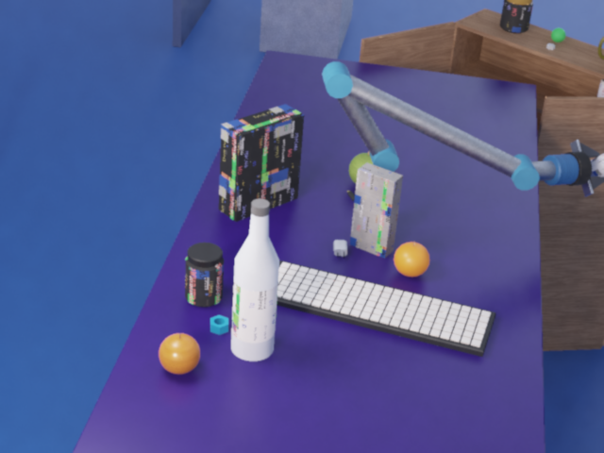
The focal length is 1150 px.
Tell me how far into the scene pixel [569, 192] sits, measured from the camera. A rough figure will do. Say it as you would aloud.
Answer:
Three hundred four centimetres
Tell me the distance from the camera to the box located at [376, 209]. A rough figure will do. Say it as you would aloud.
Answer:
Two hundred twenty-eight centimetres
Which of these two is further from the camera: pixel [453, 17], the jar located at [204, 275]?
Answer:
Pixel [453, 17]
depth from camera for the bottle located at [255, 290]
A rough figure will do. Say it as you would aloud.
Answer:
One hundred ninety-three centimetres
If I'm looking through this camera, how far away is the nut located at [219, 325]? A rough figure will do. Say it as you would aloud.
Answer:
Two hundred seven centimetres
